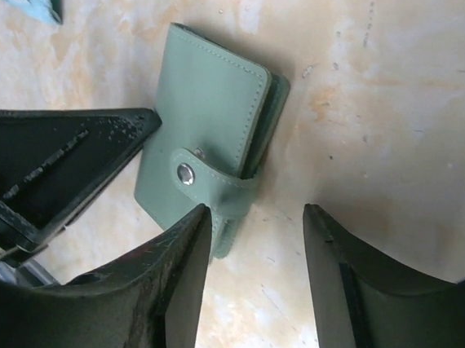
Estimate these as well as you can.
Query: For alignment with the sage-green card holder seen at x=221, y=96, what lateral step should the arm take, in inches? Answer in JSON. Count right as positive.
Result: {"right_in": -0.7}
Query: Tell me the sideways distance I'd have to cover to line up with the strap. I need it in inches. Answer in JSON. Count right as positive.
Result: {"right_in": -0.6}
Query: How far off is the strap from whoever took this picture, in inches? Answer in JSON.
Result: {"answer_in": 6.0}
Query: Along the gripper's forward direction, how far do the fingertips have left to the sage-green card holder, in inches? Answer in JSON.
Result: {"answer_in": 1.6}
